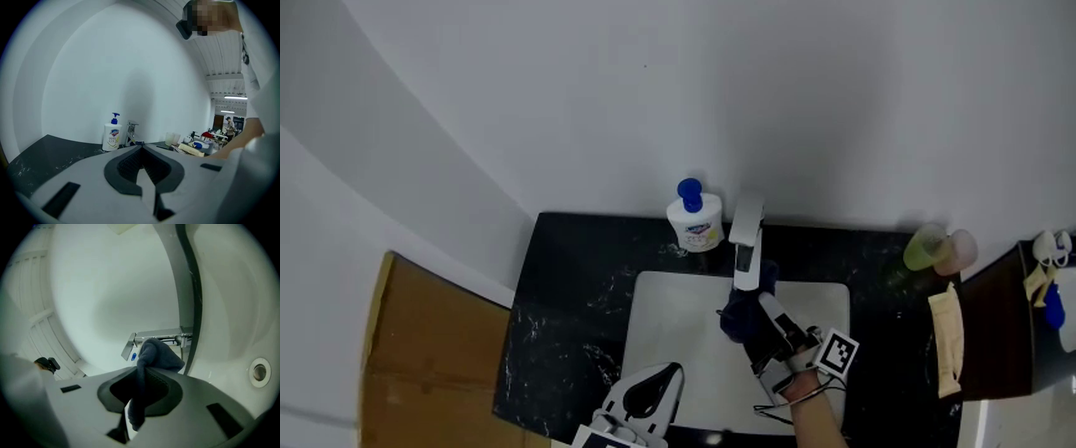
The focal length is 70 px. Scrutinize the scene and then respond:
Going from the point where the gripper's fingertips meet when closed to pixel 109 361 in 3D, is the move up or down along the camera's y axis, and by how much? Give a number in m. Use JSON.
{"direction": "down", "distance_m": 0.212}

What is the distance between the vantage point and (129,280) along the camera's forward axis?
18.9 cm

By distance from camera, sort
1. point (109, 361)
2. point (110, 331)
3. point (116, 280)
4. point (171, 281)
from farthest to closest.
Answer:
point (109, 361) → point (110, 331) → point (116, 280) → point (171, 281)

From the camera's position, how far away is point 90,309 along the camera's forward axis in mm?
318

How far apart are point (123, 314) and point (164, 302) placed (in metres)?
0.172

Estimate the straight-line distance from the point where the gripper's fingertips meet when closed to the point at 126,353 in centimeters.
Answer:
10.2

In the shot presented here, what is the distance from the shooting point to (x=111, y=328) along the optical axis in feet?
1.128

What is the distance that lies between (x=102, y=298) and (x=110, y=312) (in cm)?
7.6

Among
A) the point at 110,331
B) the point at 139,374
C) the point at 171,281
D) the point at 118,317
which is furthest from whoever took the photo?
the point at 110,331

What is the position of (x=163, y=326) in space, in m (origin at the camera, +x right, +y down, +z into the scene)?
(0.087, -0.032, 0.244)

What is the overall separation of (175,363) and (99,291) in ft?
1.243

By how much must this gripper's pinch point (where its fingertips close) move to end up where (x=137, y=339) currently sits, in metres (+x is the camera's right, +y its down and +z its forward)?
(-0.004, -0.038, 0.101)

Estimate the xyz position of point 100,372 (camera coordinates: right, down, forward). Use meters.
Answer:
(-0.613, 0.559, 0.826)

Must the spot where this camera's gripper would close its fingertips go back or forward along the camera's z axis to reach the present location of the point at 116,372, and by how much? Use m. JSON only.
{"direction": "back", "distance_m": 0.028}

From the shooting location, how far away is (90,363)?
38.43 inches

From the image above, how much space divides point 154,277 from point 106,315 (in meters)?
0.268

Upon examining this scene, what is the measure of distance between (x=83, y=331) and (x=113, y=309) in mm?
436

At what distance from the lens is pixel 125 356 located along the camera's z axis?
19.4 cm

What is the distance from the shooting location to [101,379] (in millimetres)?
58

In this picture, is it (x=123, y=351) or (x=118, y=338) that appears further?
(x=118, y=338)

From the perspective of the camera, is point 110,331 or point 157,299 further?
point 110,331

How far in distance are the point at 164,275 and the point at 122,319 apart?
232 millimetres

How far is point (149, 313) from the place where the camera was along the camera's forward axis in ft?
0.768

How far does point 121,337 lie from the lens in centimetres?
35.5

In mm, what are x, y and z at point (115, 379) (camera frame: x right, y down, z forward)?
(-28, 49, 62)

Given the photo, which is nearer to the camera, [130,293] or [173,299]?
[173,299]

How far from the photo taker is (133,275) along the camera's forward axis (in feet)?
0.577
